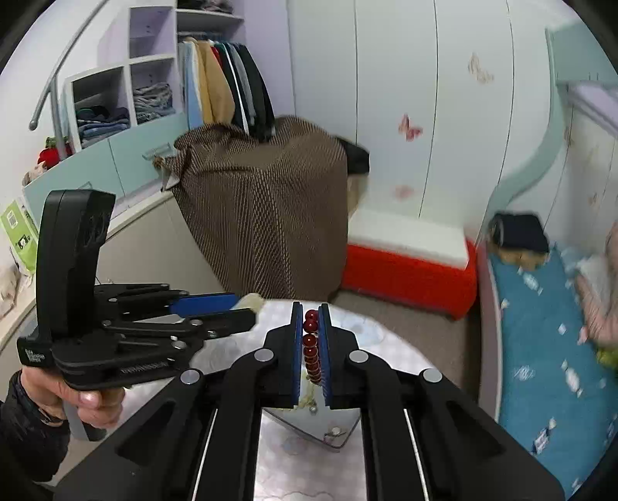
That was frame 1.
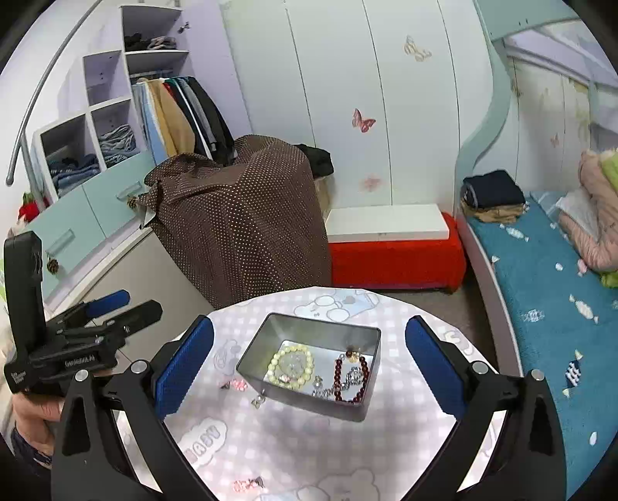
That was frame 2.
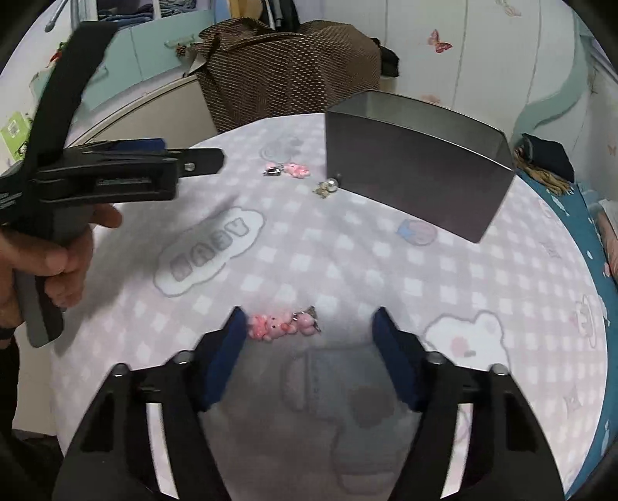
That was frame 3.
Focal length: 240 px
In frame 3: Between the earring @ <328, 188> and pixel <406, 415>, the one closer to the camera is pixel <406, 415>.
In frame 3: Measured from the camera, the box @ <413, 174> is 15 cm away.
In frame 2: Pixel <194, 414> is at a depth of 25 cm.
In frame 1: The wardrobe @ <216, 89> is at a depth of 80 cm.
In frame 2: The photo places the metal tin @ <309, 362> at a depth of 29 cm.
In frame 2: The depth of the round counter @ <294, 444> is 20 cm.
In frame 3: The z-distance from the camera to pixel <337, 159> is 18 cm.
